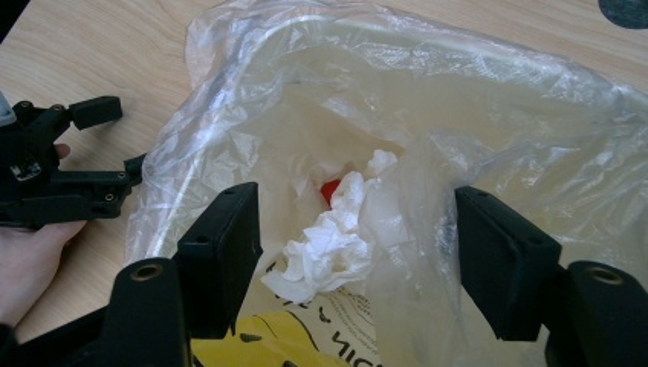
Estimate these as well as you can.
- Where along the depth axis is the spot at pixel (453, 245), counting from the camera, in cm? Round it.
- The camera sees the spot at pixel (453, 245) at a depth of 9 cm.
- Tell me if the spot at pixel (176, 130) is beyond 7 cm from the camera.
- yes
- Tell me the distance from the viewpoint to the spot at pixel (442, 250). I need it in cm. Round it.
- The camera is separated from the spot at pixel (442, 250) by 9 cm.
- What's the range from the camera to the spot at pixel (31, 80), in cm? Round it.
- Looking through the camera, the spot at pixel (31, 80) is about 36 cm away.
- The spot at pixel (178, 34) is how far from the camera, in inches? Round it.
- The spot at pixel (178, 34) appears at a camera distance of 13 in.
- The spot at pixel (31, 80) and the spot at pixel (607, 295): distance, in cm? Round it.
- The distance of the spot at pixel (31, 80) from the spot at pixel (607, 295) is about 49 cm.
